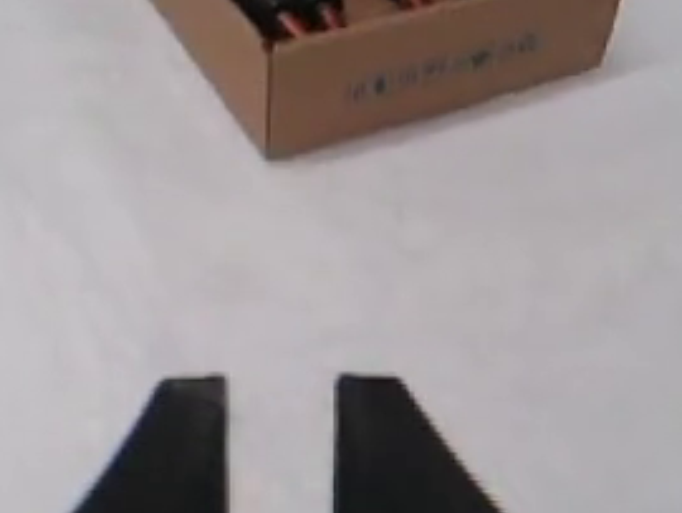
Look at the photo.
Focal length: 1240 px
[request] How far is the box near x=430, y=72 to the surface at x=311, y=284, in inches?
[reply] roughly 3.8 inches
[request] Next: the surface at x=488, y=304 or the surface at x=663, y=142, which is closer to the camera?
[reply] the surface at x=488, y=304
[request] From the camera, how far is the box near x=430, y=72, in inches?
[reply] roughly 17.6 inches
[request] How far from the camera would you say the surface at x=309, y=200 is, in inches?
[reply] roughly 17.0 inches
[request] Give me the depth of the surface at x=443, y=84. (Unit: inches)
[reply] roughly 17.9 inches
